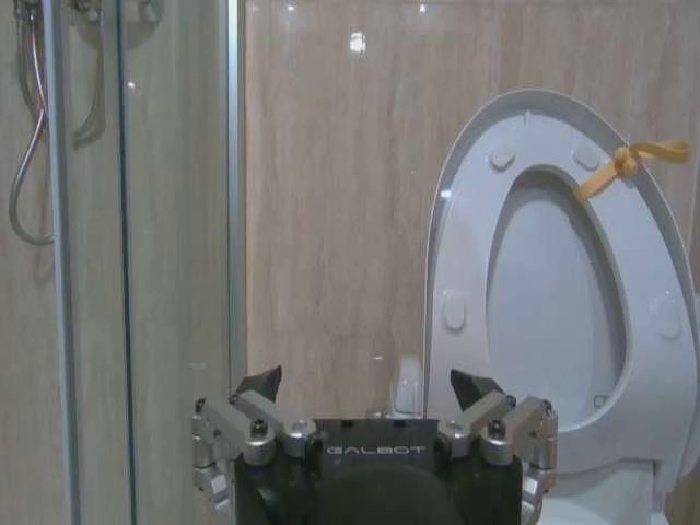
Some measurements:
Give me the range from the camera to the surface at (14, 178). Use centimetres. 79.9 centimetres
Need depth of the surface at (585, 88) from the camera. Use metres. 0.750 metres
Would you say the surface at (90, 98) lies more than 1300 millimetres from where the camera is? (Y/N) N
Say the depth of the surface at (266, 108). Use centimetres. 78.6 centimetres
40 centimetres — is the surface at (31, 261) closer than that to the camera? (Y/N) N
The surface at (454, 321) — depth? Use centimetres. 51.0 centimetres
